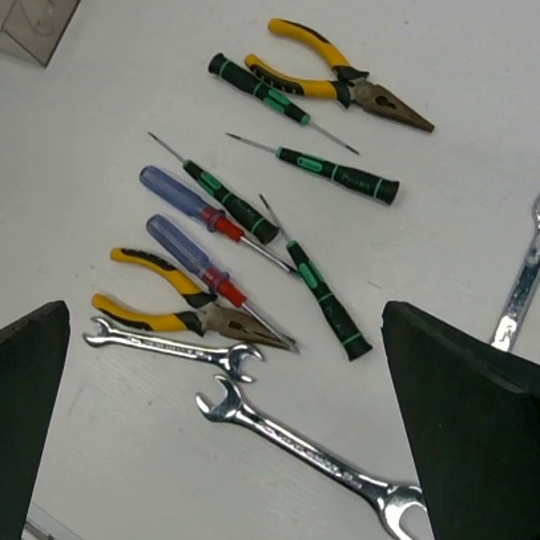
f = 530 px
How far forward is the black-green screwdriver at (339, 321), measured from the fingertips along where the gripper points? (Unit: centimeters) 12
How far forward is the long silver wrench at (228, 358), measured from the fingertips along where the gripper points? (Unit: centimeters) 11
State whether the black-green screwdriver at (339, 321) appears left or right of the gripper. right
